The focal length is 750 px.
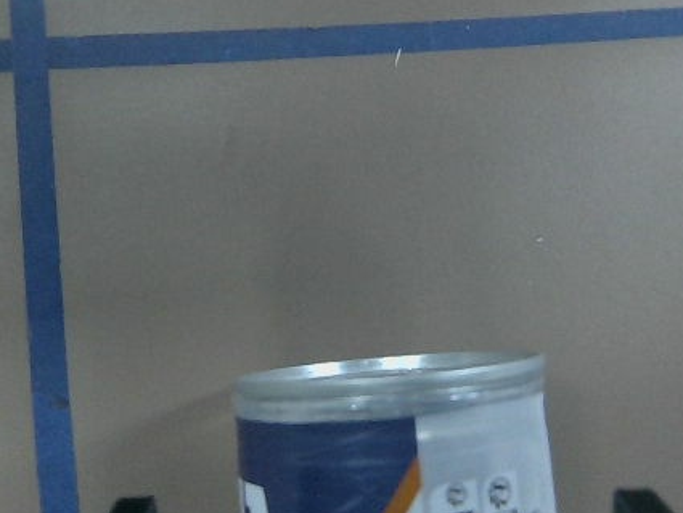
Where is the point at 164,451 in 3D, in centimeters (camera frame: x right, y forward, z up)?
(-4.9, 20.7, -5.4)

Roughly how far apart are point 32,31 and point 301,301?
11.0cm

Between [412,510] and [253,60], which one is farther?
[253,60]

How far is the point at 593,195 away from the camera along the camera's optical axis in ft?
0.77

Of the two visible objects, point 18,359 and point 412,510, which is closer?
point 412,510

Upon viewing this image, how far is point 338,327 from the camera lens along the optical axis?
8.58 inches

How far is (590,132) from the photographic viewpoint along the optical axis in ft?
0.78

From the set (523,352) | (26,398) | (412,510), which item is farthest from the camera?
(523,352)

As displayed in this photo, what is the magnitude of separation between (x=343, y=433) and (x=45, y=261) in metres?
0.11

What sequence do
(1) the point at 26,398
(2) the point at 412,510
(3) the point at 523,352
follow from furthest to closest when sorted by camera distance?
(3) the point at 523,352 → (1) the point at 26,398 → (2) the point at 412,510

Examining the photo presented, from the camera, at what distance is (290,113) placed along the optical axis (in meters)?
0.22

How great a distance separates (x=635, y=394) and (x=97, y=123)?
18.0cm

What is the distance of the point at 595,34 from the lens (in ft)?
0.79

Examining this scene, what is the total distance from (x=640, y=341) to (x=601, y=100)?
76mm

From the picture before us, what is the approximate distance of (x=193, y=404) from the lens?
0.687 ft

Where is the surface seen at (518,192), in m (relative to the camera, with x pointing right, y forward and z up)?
(0.054, 0.231, 0.020)

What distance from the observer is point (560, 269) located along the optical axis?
230mm

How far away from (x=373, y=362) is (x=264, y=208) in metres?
0.06

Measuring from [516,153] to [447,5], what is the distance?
51 millimetres

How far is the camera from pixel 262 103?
22.1cm

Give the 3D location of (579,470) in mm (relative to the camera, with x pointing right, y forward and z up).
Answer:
(71, 225, -64)

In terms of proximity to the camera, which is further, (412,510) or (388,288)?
(388,288)

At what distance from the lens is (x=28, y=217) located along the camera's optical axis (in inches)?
8.17
